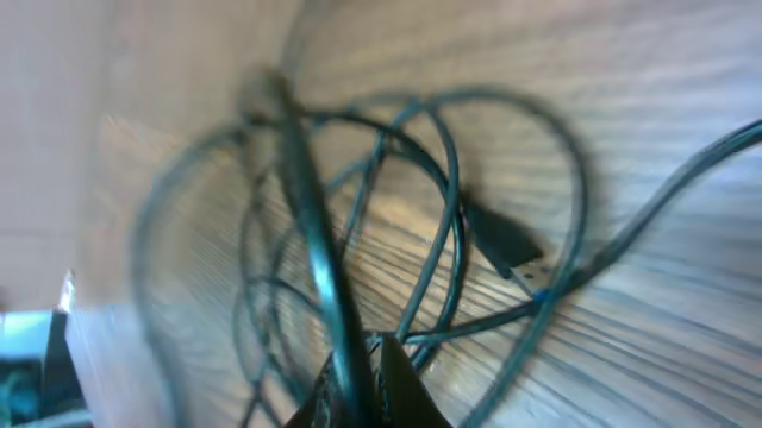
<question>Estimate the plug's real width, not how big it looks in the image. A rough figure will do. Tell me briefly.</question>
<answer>I'd put it at 20 millimetres.</answer>
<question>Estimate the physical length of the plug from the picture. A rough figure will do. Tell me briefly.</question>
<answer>Roughly 46 millimetres at its longest.</answer>
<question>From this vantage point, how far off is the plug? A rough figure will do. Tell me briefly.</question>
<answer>It's roughly 151 millimetres from the lens.</answer>
